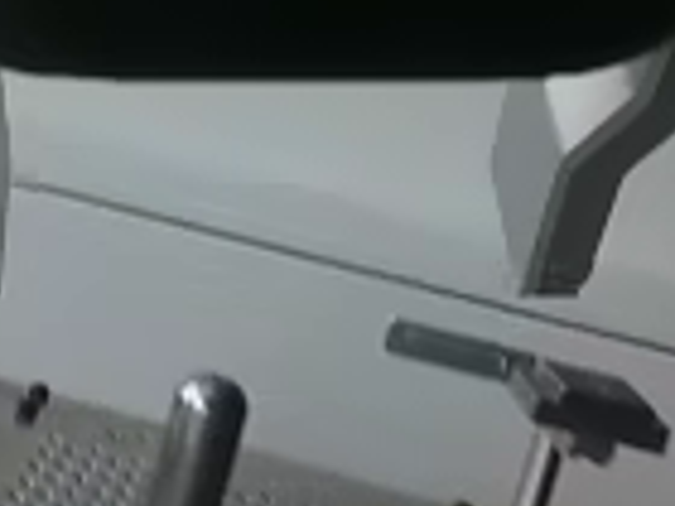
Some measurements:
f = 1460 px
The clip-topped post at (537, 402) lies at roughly 0.509 m from the camera.
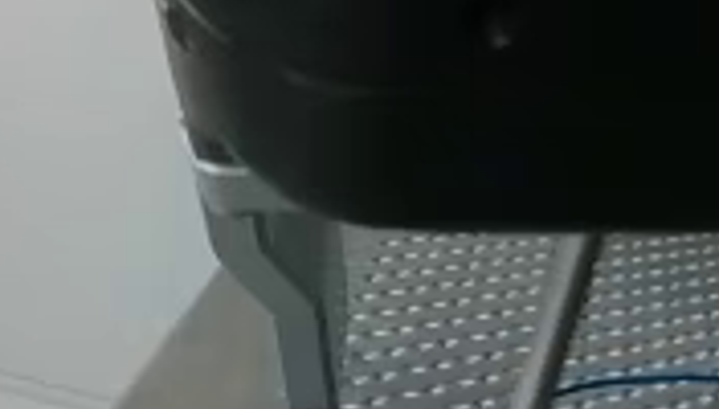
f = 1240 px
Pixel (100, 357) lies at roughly 1.516 m from the camera.
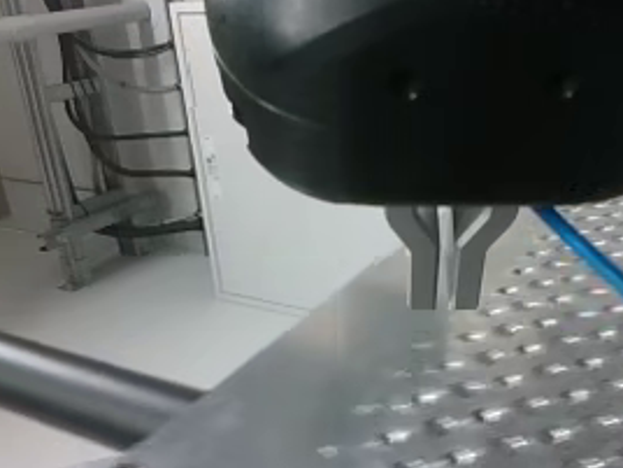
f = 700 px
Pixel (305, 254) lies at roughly 1.627 m from the camera.
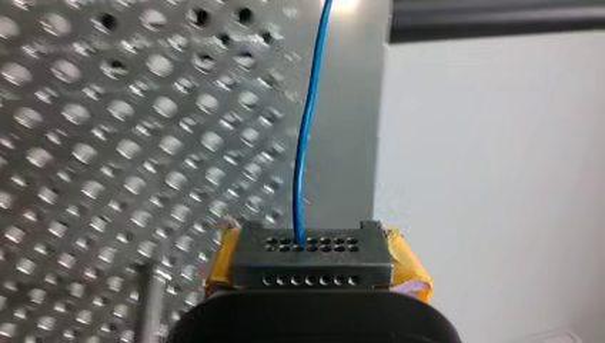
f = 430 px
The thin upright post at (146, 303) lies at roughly 0.221 m from the camera.
